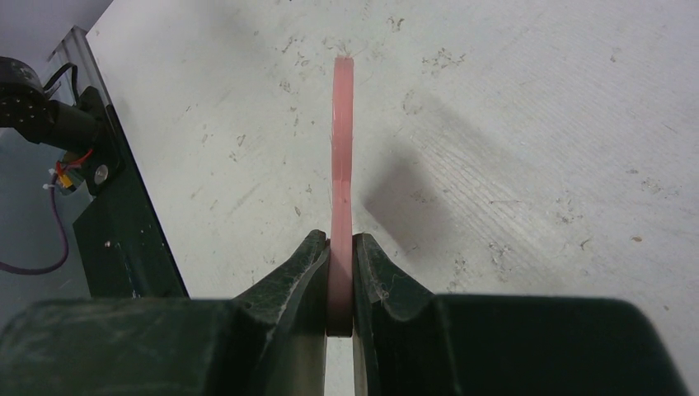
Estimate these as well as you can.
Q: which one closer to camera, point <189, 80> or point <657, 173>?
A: point <657, 173>
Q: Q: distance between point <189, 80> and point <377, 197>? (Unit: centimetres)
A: 33.0cm
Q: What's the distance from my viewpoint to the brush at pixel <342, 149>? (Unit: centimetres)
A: 16.8cm
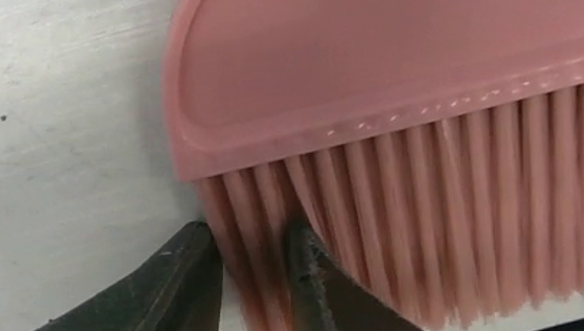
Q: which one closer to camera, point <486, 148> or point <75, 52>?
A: point <75, 52>
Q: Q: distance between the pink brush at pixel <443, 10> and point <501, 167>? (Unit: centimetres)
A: 4.2cm
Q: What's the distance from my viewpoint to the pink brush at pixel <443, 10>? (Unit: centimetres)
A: 12.9cm
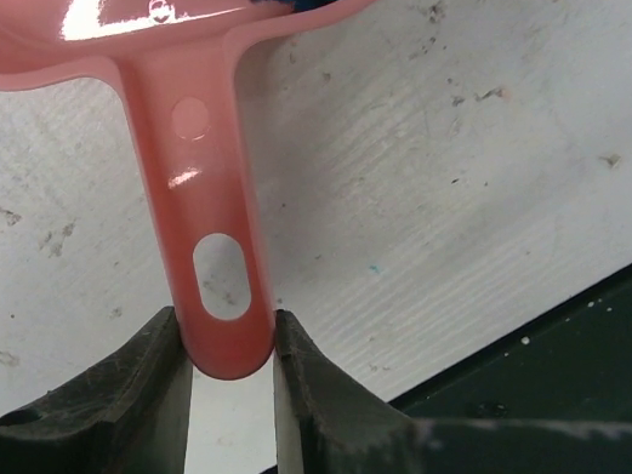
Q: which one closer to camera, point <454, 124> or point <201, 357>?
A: point <201, 357>
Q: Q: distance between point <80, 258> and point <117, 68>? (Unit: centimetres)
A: 8.1cm
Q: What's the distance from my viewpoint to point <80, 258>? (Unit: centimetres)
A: 17.3cm
